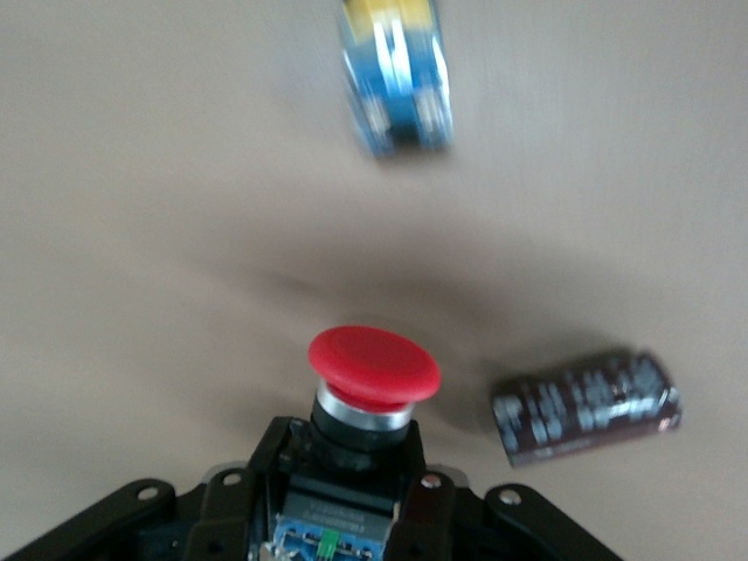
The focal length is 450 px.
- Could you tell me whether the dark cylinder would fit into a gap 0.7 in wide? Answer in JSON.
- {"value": false}
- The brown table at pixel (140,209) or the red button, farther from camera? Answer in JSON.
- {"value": "brown table"}
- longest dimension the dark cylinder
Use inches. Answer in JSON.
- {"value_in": 2.4}
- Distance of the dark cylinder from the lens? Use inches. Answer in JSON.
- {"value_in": 6.2}
